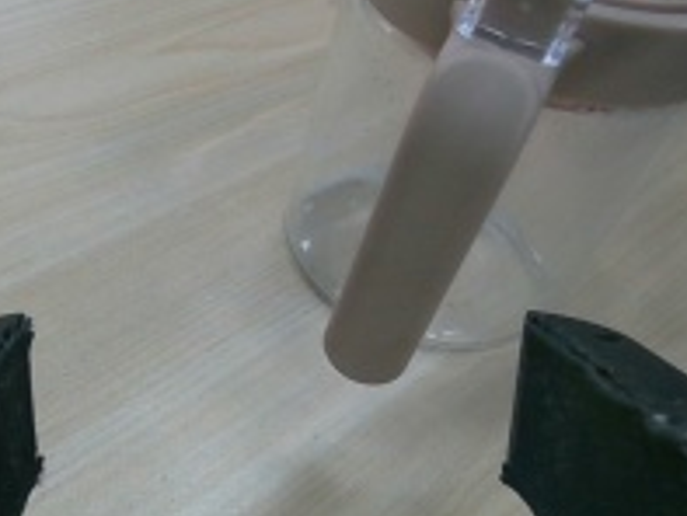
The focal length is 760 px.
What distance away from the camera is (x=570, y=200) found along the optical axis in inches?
6.73

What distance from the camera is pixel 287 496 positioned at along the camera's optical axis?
0.522 ft

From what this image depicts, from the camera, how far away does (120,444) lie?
0.157 metres

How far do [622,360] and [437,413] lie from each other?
0.329ft

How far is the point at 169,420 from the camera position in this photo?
16.5cm

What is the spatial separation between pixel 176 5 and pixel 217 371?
17.6 cm

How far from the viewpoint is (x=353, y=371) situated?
6.12 inches

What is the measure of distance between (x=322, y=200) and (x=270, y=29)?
0.434 feet

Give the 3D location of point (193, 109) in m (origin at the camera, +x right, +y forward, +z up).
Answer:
(-0.050, 0.250, 0.049)

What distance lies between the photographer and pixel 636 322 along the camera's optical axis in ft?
0.744

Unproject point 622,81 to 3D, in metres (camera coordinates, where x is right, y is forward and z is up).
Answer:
(0.047, 0.142, 0.030)

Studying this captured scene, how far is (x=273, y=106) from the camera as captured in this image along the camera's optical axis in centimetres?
26.1

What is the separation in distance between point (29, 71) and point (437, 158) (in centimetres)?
17.5

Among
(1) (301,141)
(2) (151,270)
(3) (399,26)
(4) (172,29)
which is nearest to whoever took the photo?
(3) (399,26)

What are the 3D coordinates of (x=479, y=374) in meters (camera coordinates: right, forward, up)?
(0.033, 0.198, -0.030)

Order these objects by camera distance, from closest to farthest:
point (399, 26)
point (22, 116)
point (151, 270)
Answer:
point (399, 26) → point (151, 270) → point (22, 116)

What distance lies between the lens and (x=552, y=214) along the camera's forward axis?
17.3 cm

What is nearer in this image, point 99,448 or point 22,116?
point 99,448

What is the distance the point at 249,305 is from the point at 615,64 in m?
0.100

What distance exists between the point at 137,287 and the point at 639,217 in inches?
6.51

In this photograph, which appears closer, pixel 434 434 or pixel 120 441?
pixel 120 441

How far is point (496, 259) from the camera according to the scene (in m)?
0.179

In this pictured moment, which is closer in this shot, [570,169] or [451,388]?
[570,169]
